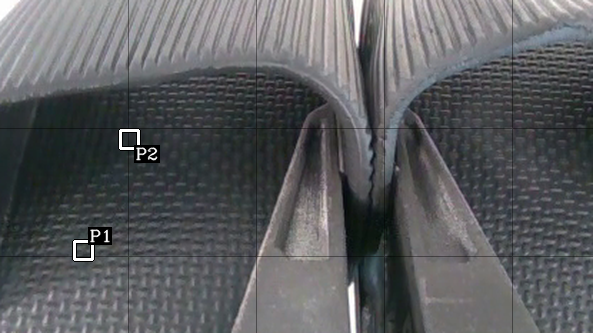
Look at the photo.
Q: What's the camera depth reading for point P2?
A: 12.5 cm
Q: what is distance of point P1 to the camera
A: 11.6 cm
